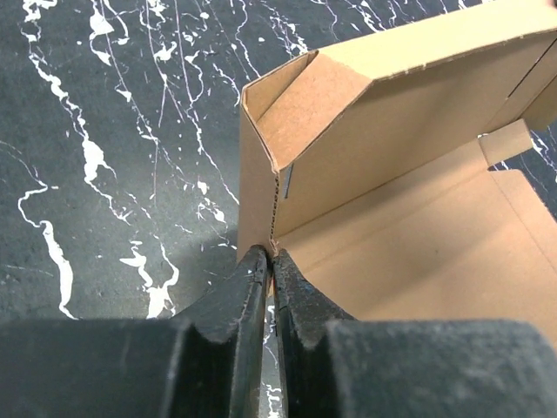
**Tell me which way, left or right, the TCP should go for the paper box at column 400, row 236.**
Right

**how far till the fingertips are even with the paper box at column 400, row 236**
5 cm

